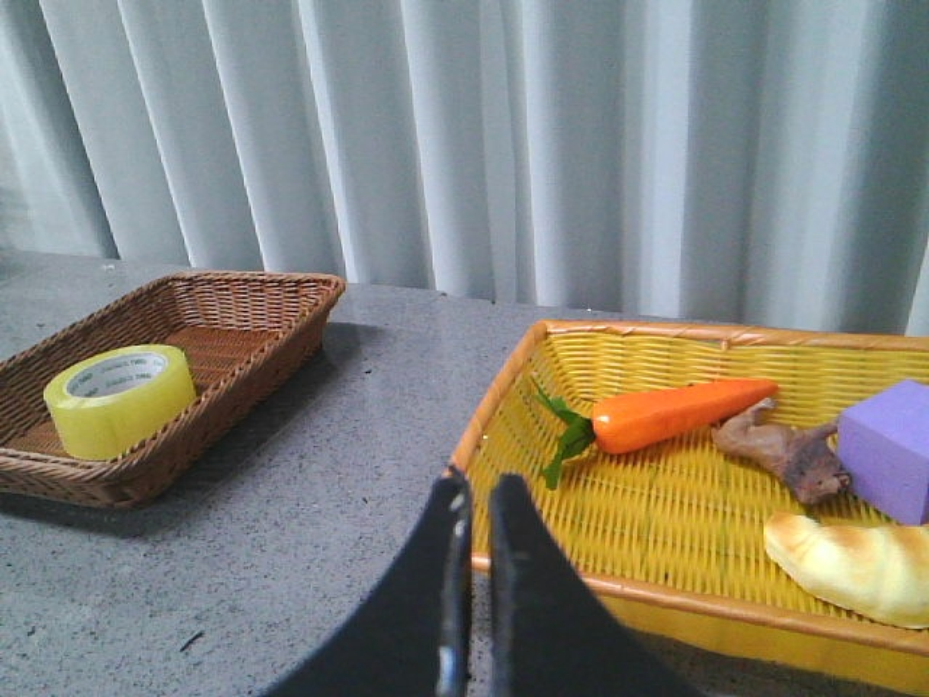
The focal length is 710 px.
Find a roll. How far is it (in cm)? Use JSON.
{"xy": [119, 400], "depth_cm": 55.5}
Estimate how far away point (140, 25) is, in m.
0.867
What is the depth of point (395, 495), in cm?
51.6
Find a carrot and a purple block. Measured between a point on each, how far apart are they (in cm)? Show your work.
Carrot: at (668, 413), depth ≈ 50.5 cm
Purple block: at (887, 447), depth ≈ 41.9 cm
Gap in the image plane ≈ 10.4 cm
Depth gap = 50.5 − 41.9 = 8.6 cm
Straight-line distance = √(gap in the image plane² + depth gap²) = √(10.4² + 8.6²) = 13.5 cm
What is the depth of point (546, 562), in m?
0.084
